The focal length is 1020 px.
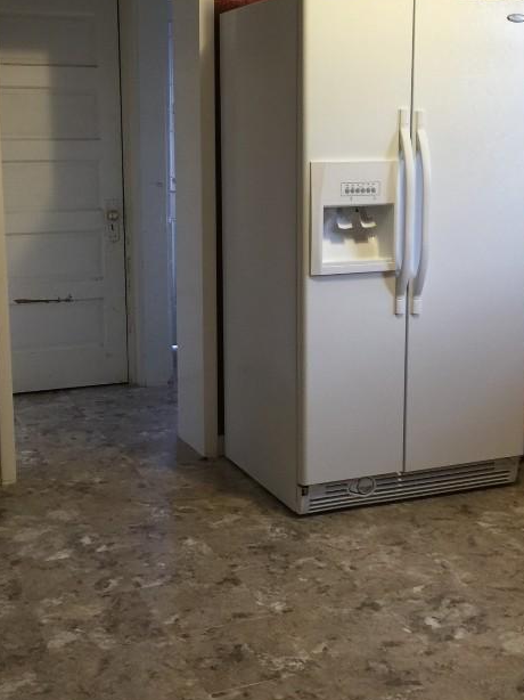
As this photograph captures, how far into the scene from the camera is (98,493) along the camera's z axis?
381 centimetres

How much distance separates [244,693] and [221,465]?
167cm

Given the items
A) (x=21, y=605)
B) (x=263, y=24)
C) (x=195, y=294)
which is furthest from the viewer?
(x=195, y=294)

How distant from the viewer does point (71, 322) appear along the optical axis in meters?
5.26

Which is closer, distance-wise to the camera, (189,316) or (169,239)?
(189,316)

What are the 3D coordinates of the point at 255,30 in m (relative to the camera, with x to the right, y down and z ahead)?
(-0.02, -1.12, 3.54)

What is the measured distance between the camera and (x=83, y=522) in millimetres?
3521

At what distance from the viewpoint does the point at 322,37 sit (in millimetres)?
3242

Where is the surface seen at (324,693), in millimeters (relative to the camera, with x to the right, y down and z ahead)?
(150, 829, 2471)

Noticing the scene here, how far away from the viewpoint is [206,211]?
3981 millimetres

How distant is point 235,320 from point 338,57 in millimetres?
1128

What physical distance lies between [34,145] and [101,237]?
22.5 inches

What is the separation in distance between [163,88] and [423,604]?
3.17 meters

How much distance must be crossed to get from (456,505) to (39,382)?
7.97 feet

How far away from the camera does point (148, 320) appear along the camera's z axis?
529 cm

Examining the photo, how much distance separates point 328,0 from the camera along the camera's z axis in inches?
127

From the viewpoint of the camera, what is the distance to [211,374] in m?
4.11

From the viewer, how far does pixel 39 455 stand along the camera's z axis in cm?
424

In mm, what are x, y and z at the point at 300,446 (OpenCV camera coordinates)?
(131, 330, 3492)

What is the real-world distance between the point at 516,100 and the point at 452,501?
145 cm

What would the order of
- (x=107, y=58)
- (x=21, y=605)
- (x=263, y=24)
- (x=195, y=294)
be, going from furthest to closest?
(x=107, y=58) → (x=195, y=294) → (x=263, y=24) → (x=21, y=605)

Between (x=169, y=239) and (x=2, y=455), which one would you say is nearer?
(x=2, y=455)

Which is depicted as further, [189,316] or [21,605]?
[189,316]
